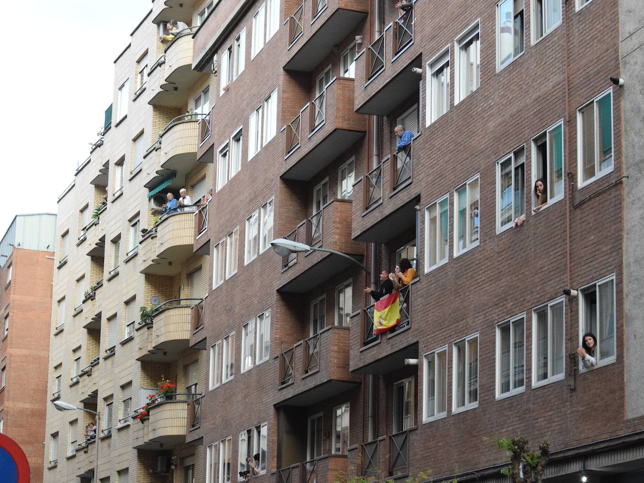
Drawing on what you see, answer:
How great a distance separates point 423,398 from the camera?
24805mm

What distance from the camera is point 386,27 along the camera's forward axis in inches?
1183

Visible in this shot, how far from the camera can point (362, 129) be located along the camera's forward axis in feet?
103

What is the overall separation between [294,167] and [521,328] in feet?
44.5

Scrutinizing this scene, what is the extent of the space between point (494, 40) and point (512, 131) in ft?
7.31

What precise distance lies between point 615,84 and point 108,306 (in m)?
37.1

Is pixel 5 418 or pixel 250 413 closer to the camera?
pixel 250 413

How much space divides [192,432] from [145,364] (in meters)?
8.44

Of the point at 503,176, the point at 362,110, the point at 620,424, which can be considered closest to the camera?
the point at 620,424

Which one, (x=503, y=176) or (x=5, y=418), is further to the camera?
(x=5, y=418)

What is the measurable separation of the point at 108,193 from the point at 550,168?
37195 millimetres

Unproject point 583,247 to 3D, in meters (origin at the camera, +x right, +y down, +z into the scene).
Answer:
(4.20, 0.09, 19.80)

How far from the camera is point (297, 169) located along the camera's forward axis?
34.3 meters

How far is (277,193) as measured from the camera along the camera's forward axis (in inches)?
1383

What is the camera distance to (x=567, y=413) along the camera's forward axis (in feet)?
64.3

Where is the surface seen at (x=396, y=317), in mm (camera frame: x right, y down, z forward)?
(1612, 1652, 26694)

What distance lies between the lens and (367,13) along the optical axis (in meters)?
32.3

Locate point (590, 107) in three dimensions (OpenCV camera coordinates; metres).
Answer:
(4.38, -2.18, 20.13)

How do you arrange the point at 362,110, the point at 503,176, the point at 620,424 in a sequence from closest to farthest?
the point at 620,424, the point at 503,176, the point at 362,110

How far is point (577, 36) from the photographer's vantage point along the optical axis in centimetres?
2071

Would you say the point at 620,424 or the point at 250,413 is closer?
the point at 620,424

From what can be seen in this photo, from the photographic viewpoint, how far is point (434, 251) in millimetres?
25244

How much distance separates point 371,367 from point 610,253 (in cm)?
1017
